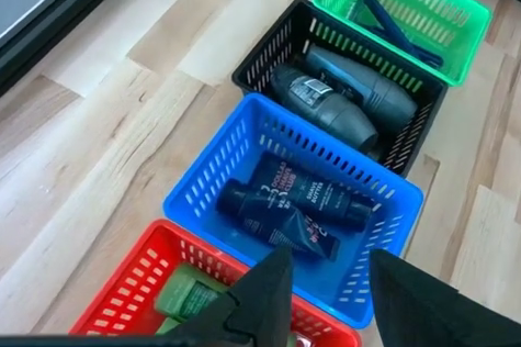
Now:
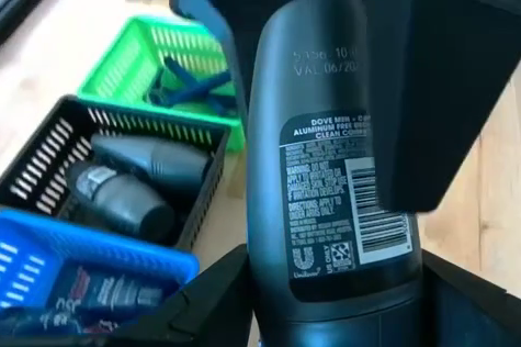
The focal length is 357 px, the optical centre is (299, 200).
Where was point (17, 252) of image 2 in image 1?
[244, 133]
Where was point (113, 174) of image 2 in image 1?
[330, 89]
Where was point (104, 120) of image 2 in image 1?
[322, 33]
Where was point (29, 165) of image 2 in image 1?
[261, 53]
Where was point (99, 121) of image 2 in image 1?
[315, 32]
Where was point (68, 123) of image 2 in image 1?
[291, 26]
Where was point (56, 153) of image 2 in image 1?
[275, 49]
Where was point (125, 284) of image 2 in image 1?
[335, 193]
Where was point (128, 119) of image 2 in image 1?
[350, 42]
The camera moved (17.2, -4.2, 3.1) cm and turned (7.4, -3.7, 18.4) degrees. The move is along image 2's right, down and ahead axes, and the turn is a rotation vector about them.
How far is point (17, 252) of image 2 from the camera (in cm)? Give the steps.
Same point in image 1: (244, 133)
Lens distortion: small
With the camera's turn undone = (244, 133) rotated by (-7.4, 3.7, -18.4) degrees = (257, 196)
Shift in x = 257 - 17 = 240 px
Pixels from centre = 257 - 299 = -42 px
Depth = (focal length * move right - pixels from centre * move ahead) / shift = (357 * 17.2 - (-42) * 3.1) / 240 = (6140.4 - (-130.2)) / 240 = 6270.6 / 240 = 26.1 cm
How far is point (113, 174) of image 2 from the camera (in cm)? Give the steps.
Same point in image 1: (330, 89)
Lens distortion: small
With the camera's turn undone = (330, 89) rotated by (-7.4, 3.7, -18.4) degrees = (323, 129)
Shift in x = 323 - 113 = 210 px
Pixels from centre = 323 - 299 = 24 px
Depth = (focal length * move right - pixels from centre * move ahead) / shift = (357 * 17.2 - 24 * 3.1) / 210 = (6140.4 - 74.4) / 210 = 6066 / 210 = 28.9 cm
